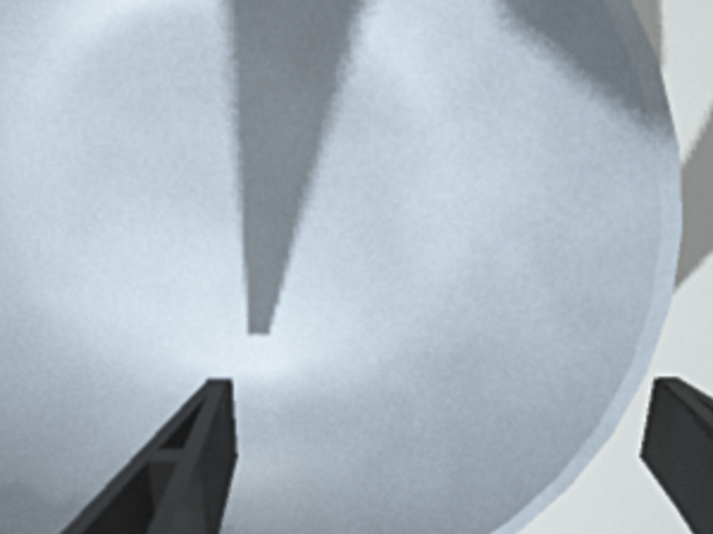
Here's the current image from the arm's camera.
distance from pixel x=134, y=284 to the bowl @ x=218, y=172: 2.9 cm.
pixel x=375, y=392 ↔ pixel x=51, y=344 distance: 6.6 cm.
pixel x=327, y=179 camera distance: 10.8 cm.
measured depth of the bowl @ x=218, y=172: 10.7 cm.
